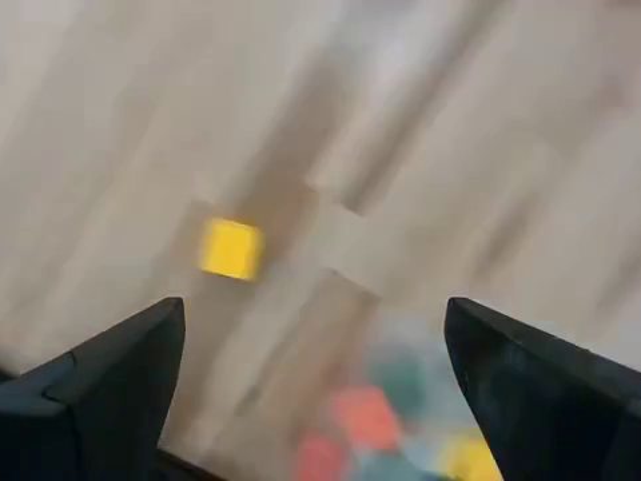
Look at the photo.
Sideways bump of the small orange block near <366, 420> with the gripper: trailing edge is left or right, camera view?
(A) left
(B) right
Answer: (A) left
Tearing strips off a print of this image starting at its top, which of the small yellow block near <233, 239> or the small orange block near <366, 420> is torn away first?
(A) the small yellow block
(B) the small orange block
Answer: (A) the small yellow block
